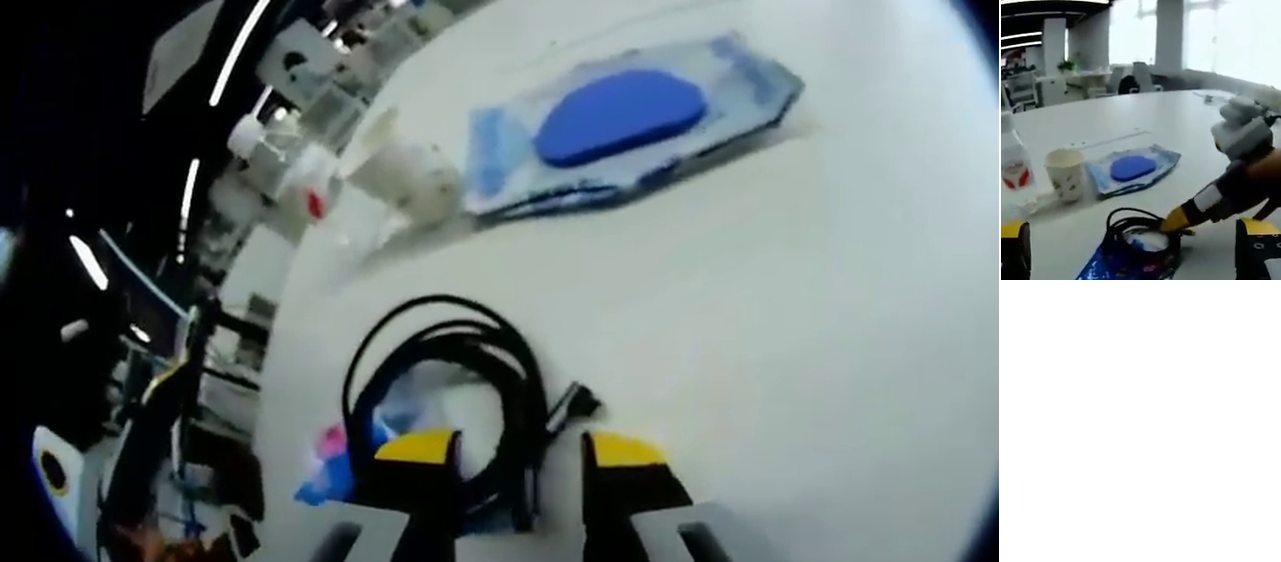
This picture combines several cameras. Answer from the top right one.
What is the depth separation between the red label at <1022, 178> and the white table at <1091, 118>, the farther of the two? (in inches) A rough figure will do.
Looks like 20 inches.

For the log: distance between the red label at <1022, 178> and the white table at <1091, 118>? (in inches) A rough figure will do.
approx 21 inches

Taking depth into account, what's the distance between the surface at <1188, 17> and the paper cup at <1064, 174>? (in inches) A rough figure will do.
Just about 124 inches.

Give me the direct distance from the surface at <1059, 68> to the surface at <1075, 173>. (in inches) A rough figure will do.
Just about 149 inches.

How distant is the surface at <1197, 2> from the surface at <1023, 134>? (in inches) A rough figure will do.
120 inches or so.

